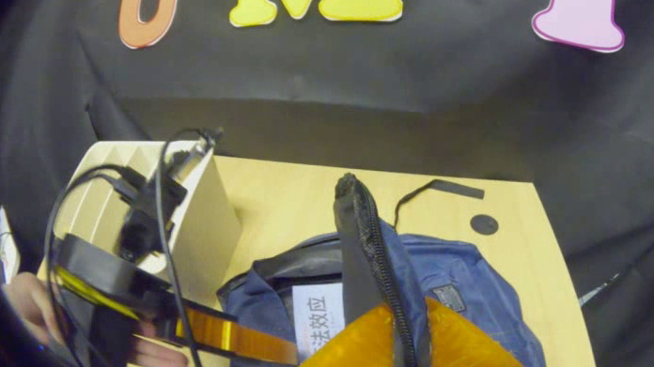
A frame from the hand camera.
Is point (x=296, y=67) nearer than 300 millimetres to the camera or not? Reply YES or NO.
NO
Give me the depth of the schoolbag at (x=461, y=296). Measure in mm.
Roughly 357 millimetres
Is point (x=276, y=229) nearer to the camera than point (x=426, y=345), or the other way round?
Point (x=426, y=345)
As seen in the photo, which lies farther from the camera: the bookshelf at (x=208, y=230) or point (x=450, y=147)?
Point (x=450, y=147)
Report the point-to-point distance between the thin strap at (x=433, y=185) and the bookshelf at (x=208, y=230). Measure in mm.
Roughly 456 millimetres
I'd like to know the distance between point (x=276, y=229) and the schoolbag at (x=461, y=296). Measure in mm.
Roughly 356 millimetres
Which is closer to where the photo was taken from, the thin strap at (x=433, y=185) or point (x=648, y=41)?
Point (x=648, y=41)
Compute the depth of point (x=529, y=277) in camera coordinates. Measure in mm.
Roughly 395 millimetres
